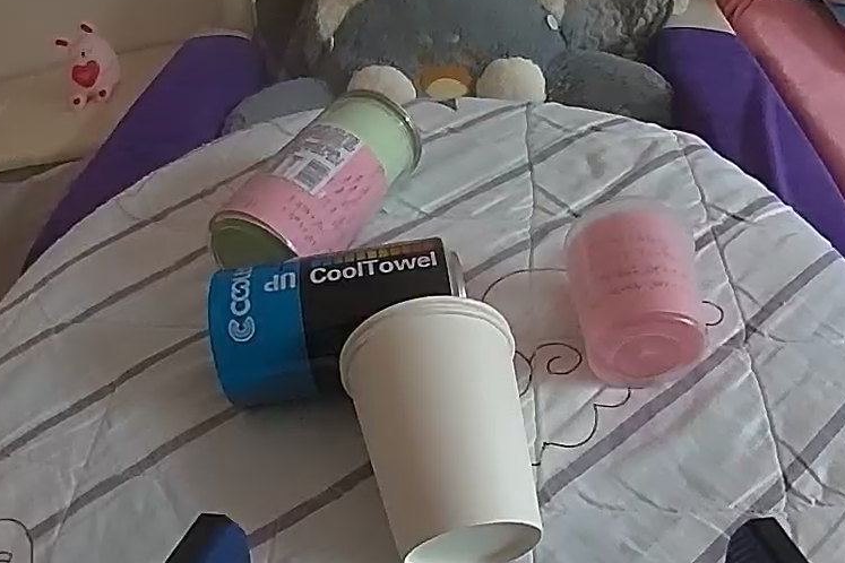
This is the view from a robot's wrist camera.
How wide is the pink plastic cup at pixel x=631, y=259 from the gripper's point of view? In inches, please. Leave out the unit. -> 2.2
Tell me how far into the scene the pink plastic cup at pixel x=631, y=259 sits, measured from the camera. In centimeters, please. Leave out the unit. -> 30.6
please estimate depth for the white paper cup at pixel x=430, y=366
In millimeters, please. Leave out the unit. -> 262
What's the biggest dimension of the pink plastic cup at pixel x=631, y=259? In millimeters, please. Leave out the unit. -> 86
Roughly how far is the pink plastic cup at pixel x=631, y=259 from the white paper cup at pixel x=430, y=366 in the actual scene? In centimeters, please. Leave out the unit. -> 10.7
